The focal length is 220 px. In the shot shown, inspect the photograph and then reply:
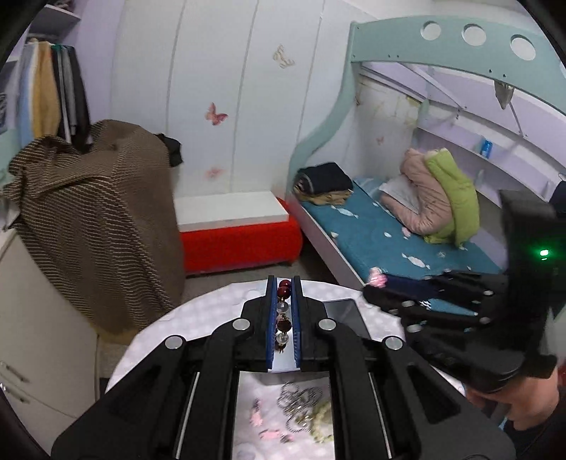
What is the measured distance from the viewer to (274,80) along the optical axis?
3.354 ft

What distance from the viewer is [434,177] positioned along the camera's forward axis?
41.12 inches

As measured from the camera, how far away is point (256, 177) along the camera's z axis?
134.7cm

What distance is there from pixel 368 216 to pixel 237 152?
864mm

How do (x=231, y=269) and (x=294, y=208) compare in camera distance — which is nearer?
(x=231, y=269)

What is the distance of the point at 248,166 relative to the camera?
1284 millimetres

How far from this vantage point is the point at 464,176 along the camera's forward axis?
3.323 ft

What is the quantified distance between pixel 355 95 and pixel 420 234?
3.269ft

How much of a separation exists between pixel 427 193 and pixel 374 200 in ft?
1.397

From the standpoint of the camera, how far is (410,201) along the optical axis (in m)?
1.198

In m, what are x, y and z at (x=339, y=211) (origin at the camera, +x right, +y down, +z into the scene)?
(0.321, -0.092, 1.229)

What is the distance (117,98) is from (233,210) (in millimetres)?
942

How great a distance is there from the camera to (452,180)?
0.999 metres

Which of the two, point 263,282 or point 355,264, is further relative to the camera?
point 355,264

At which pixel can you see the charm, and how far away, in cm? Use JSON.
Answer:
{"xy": [377, 280], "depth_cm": 18.3}

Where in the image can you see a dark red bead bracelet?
(283, 304)

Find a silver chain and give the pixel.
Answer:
(301,400)

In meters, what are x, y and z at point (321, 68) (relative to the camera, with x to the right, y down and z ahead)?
(0.233, -0.968, 1.049)

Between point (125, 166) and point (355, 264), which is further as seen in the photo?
point (355, 264)

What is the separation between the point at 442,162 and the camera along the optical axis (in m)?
1.023
